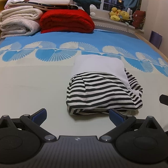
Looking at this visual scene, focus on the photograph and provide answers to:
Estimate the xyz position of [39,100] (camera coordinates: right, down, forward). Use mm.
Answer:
(-158, 60, 314)

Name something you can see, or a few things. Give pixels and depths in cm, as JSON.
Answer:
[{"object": "bed sheet", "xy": [23, 90], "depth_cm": 33.2}, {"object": "striped garment", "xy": [102, 93], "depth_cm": 27.7}]

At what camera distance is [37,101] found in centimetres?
31.0

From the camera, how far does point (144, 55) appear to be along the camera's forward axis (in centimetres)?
72.5

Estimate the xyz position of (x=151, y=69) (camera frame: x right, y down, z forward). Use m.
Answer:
(0.500, -0.110, 0.576)

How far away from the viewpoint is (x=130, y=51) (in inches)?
28.30

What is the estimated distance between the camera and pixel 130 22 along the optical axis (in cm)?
128.0

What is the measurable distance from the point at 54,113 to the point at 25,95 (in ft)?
0.476

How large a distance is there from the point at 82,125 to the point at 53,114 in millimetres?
97

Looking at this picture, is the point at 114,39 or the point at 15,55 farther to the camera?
the point at 114,39

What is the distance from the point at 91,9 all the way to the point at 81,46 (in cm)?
100.2

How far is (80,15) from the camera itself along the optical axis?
75.9 cm

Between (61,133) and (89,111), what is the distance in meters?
0.107

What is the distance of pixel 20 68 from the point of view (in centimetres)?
43.0

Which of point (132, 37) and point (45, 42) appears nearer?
point (45, 42)

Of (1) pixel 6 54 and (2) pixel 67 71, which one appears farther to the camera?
(1) pixel 6 54

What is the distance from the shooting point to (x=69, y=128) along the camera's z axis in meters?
0.260

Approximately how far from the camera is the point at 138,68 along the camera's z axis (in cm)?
55.4
